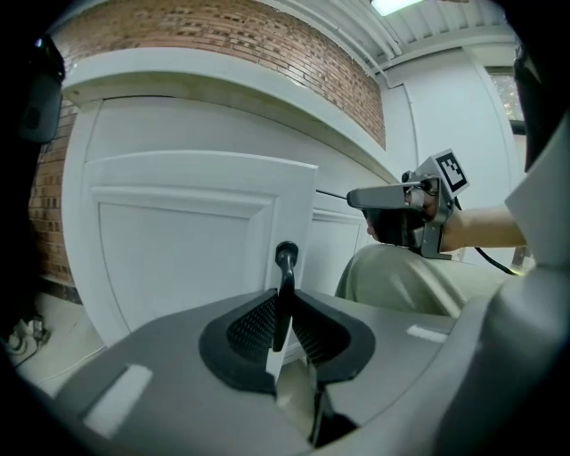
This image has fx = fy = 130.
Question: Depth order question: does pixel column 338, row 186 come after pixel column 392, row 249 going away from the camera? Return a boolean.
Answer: true

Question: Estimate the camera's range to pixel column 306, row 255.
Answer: 26cm

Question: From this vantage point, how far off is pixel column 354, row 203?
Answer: 18cm

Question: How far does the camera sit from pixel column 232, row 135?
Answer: 15cm

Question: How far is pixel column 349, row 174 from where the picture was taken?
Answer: 27cm

